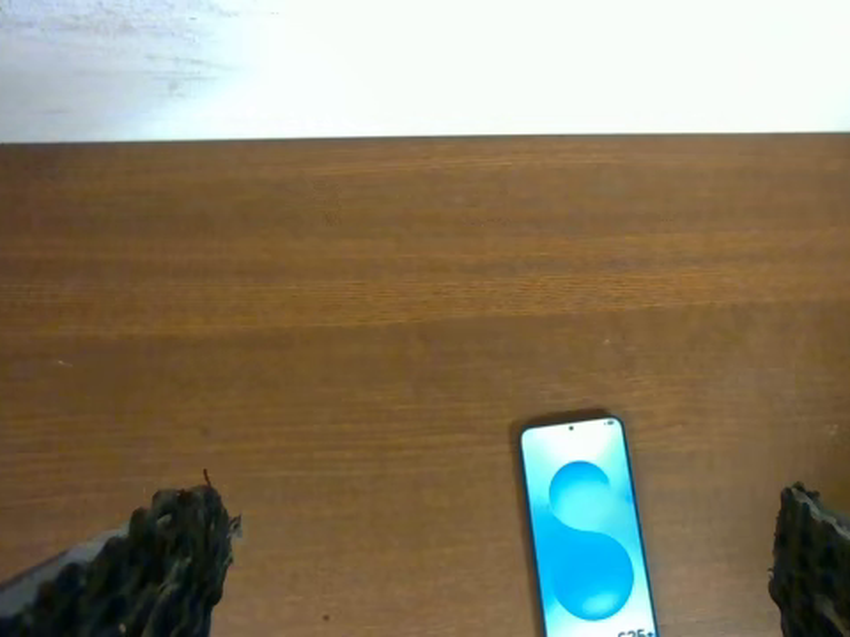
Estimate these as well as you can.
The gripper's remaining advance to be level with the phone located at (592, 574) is 20.0 centimetres.
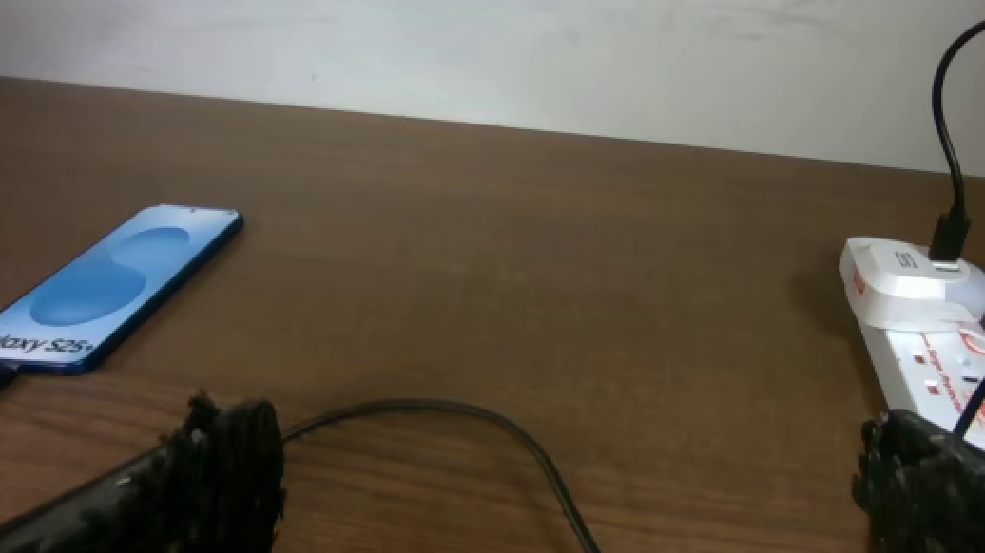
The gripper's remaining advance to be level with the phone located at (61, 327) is 20.4 centimetres.
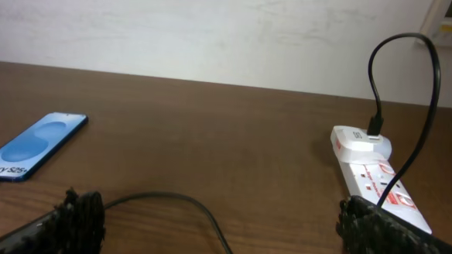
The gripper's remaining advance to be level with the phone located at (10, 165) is 19.8 centimetres.
